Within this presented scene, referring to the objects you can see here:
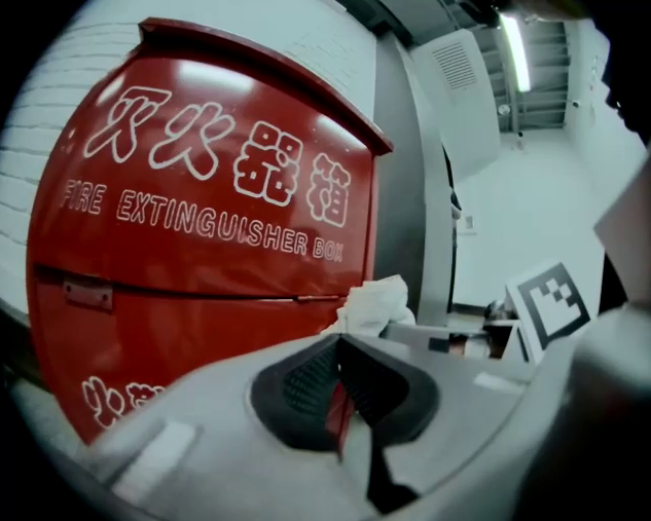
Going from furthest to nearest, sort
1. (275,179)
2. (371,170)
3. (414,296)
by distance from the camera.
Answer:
1. (414,296)
2. (371,170)
3. (275,179)

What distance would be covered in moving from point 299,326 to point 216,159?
0.470 feet

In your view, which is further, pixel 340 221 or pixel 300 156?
pixel 340 221

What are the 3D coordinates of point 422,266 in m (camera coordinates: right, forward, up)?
(0.220, 0.317, -0.015)

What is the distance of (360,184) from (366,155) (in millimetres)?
52

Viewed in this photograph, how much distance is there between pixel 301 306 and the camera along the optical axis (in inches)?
5.11

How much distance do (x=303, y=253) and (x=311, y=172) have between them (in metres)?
0.074

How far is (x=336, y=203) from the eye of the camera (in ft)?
0.486

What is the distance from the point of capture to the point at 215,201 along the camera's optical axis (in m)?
0.084

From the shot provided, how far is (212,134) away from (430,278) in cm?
46.3

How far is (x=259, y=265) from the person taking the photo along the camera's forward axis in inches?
4.18

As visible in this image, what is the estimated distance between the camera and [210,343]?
85mm

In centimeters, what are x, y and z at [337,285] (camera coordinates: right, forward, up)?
(1.2, 15.4, -2.5)

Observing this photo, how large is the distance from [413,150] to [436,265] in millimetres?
349

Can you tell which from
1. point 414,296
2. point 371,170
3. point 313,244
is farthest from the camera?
point 414,296

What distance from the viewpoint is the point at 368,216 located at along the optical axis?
0.182 metres

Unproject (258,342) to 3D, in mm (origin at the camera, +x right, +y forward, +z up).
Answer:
(-52, 107, -63)

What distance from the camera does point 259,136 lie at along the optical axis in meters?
0.096

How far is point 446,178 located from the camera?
1.782 feet

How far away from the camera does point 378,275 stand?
0.401 metres

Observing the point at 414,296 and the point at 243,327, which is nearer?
the point at 243,327

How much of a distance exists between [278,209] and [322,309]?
0.320 ft

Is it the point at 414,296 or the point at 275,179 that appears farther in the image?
the point at 414,296
